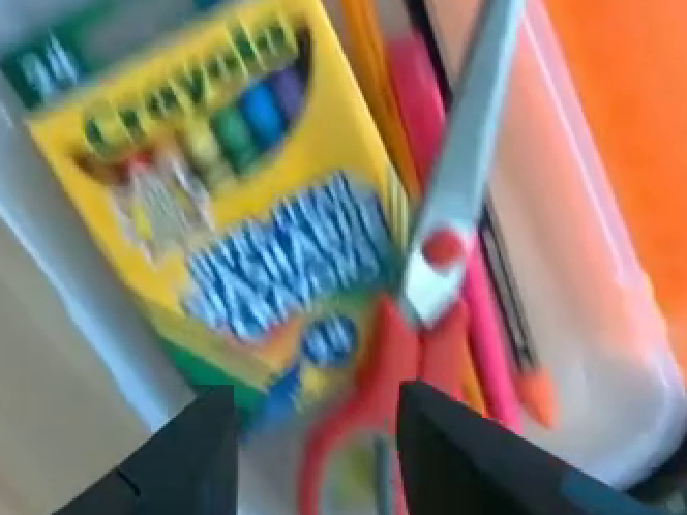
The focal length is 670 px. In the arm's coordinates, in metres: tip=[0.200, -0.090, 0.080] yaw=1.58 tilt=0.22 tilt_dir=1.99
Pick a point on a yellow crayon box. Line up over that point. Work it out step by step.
Yellow crayon box: pixel (216, 156)
Where the gripper would land: (255, 304)
Gap right in the image ≈ -0.010 m
Gap up in the image ≈ 0.036 m
Image right, in the arm's axes = (cos(yaw), sin(yaw)) = (cos(1.58), sin(1.58)) = (-0.009, 1.000)
Image up, in the arm's axes = (-sin(yaw), cos(yaw)) = (-1.000, -0.009)
Move = gap right * image right + gap up * image up = -0.010 * (-0.009, 1.000) + 0.036 * (-1.000, -0.009) = (-0.036, -0.010) m
Target = tip + move = (0.200, -0.090) + (-0.036, -0.010) = (0.164, -0.100) m
Distance to move = sqrt((-0.036)^2 + (-0.010)^2) = 0.037 m
Lined up to begin with (within 0.02 m)? 0.037 >= 0.02, so no
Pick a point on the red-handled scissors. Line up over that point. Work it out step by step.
Red-handled scissors: pixel (419, 331)
Where the gripper would land: (255, 304)
Gap right in the image ≈ 0.044 m
Gap up in the image ≈ -0.010 m
Image right, in the arm's axes = (cos(yaw), sin(yaw)) = (cos(1.58), sin(1.58)) = (-0.009, 1.000)
Image up, in the arm's axes = (-sin(yaw), cos(yaw)) = (-1.000, -0.009)
Move = gap right * image right + gap up * image up = 0.044 * (-0.009, 1.000) + (-0.010) * (-1.000, -0.009) = (0.010, 0.044) m
Target = tip + move = (0.200, -0.090) + (0.010, 0.044) = (0.210, -0.046) m
Distance to move = sqrt(0.010^2 + 0.044^2) = 0.045 m
Lined up to begin with (within 0.02 m)? 0.045 >= 0.02, so no
